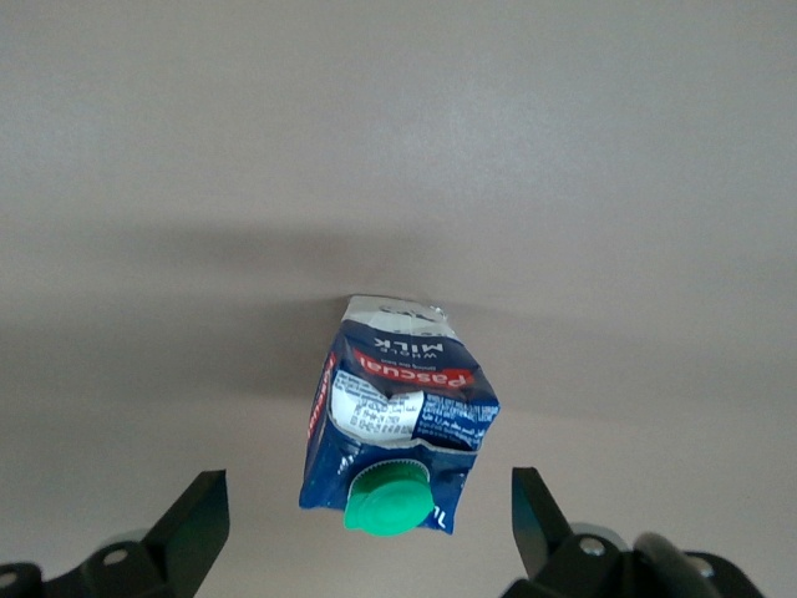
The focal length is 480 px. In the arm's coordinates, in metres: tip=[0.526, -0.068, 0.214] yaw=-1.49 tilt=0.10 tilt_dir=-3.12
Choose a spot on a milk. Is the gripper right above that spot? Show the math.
Milk: pixel (399, 399)
Going straight down, the gripper lands at: (371, 455)
Error right in the picture ~ 0.011 m
Error up in the picture ~ 0.021 m
Picture right, in the arm's axes = (cos(yaw), sin(yaw)) = (cos(-1.49), sin(-1.49)) = (0.081, -0.997)
Picture up, in the arm's axes = (-sin(yaw), cos(yaw)) = (0.997, 0.081)
Move = error right * picture right + error up * picture up = 0.011 * (0.081, -0.997) + 0.021 * (0.997, 0.081) = (0.022, -0.009) m
Target = tip + move = (0.526, -0.068) + (0.022, -0.009) = (0.548, -0.077) m
Distance to move = sqrt(0.022**2 + (-0.009)**2) = 0.024 m
Lined up (within 0.02 m)? 0.024 >= 0.02, so no
